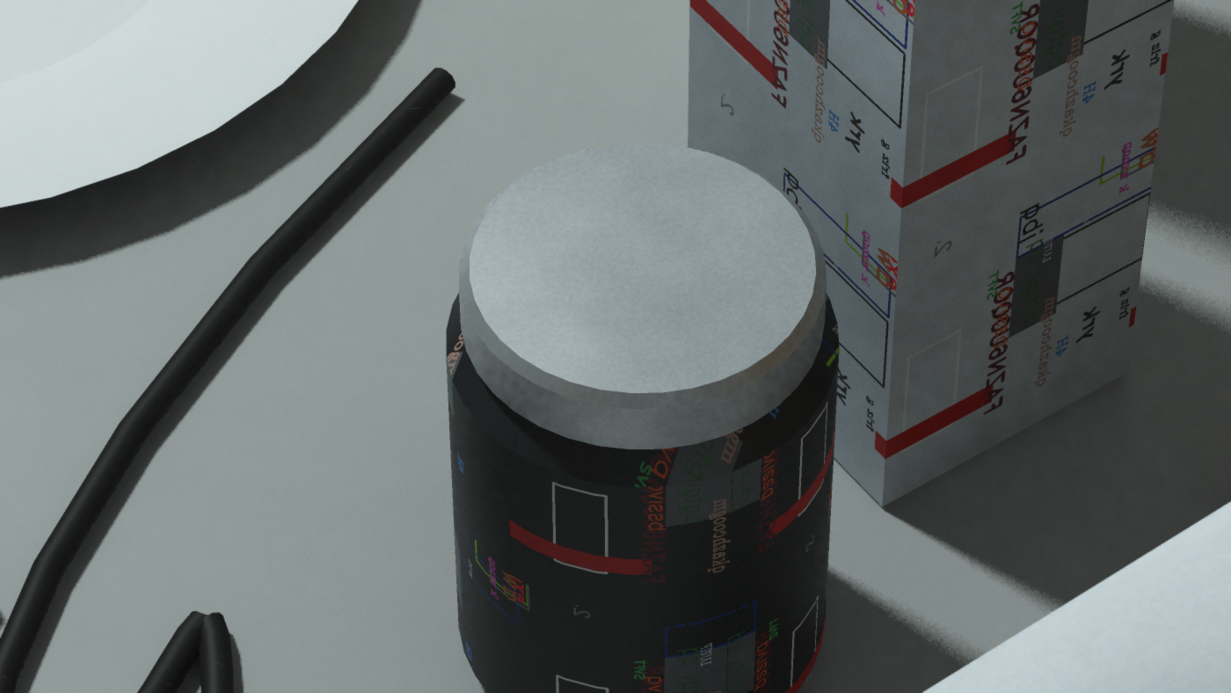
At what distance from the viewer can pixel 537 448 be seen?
0.79 metres

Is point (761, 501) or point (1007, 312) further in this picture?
point (1007, 312)

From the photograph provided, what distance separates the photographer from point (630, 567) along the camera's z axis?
807 mm

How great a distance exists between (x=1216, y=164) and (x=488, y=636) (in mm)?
224

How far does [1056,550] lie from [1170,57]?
0.15 m

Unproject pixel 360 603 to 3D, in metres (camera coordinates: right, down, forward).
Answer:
(-0.052, 0.052, 0.884)

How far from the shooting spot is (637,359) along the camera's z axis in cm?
78.5

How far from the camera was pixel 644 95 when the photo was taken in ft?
3.23

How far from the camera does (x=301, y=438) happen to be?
0.92m

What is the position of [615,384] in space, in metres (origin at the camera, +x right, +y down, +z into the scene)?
(0.000, 0.007, 0.780)

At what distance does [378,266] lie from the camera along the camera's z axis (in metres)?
0.95

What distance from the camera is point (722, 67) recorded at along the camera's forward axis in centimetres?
87.4

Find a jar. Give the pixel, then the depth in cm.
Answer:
[642, 429], 78.3 cm

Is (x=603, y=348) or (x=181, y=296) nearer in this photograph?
(x=603, y=348)

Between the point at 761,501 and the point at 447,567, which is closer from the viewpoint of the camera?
the point at 761,501

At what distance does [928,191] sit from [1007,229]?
31 millimetres

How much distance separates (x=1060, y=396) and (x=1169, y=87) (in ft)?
0.34

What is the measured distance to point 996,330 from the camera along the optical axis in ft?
2.90
